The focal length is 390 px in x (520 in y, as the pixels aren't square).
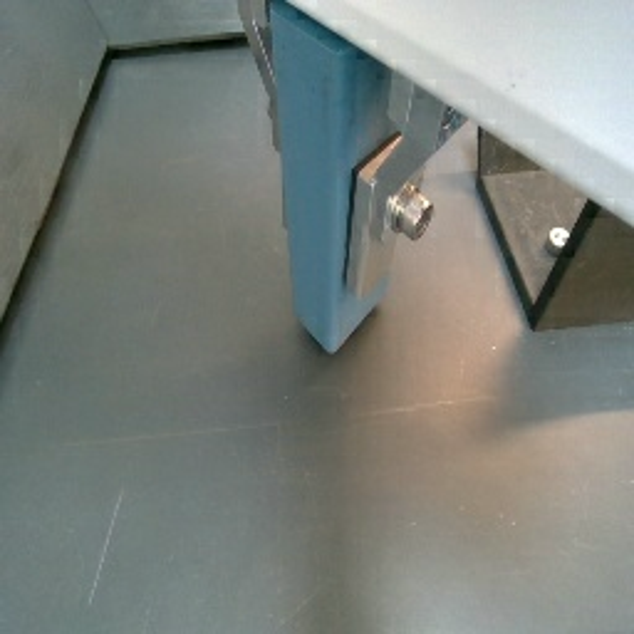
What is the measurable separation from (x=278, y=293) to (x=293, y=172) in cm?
7.2

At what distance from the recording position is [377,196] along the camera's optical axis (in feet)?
0.38

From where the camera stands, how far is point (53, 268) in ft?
0.68

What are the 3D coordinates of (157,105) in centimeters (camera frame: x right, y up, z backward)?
(-11.0, 11.6, -27.8)

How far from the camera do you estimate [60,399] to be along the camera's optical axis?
171 millimetres

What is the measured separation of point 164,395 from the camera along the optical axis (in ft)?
0.56

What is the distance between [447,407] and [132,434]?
0.434 feet

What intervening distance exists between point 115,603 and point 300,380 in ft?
0.30

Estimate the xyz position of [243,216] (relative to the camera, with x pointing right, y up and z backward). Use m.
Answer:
(-0.037, 0.044, -0.221)

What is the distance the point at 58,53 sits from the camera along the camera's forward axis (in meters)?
0.26

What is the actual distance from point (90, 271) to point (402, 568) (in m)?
0.19

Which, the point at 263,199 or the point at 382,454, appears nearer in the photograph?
the point at 382,454

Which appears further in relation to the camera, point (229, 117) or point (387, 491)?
point (229, 117)

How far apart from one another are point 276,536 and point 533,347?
0.13m

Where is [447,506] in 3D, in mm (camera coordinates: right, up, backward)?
(51, -52, -144)

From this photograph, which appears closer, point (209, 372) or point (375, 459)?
point (375, 459)

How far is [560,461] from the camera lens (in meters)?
0.15

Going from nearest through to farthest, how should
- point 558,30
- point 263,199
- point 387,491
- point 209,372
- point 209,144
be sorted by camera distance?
point 558,30 < point 387,491 < point 209,372 < point 263,199 < point 209,144

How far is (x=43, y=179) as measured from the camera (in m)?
0.23

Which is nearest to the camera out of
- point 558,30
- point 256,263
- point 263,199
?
point 558,30

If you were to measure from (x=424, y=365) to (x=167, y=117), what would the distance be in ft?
0.71

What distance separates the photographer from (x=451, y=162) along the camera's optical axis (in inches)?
9.28

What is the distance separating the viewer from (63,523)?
0.15 m
